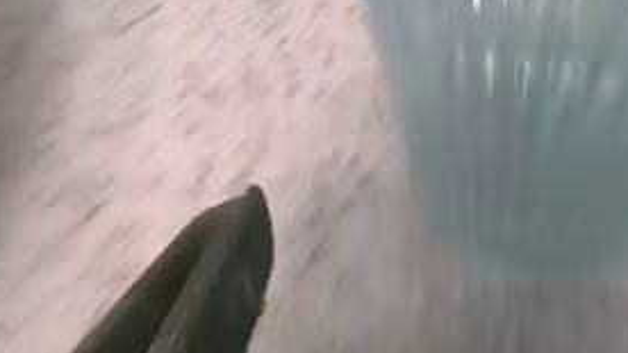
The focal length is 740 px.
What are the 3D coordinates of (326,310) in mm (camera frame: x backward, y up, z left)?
(-169, -31, -3)

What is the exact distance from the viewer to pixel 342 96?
19.5 centimetres

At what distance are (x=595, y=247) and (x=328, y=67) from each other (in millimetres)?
86

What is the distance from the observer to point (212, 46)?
209mm

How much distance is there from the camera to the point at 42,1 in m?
0.225

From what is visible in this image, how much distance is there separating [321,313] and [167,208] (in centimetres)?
4.7

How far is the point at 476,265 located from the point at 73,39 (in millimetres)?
123

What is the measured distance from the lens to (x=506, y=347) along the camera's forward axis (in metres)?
0.158

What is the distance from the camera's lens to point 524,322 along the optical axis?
159 millimetres

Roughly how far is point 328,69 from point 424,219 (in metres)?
0.050

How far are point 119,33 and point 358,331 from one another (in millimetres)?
106

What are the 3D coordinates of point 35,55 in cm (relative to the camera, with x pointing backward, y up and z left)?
(-21.6, 3.0, 7.0)

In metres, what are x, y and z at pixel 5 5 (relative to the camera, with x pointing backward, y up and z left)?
(-0.226, 0.045, 0.080)

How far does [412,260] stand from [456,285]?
0.012 metres

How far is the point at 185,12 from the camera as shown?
0.707 feet

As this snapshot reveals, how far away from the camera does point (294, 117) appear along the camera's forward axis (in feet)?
0.638

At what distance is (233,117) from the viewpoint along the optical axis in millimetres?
197

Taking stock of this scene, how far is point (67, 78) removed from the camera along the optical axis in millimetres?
211
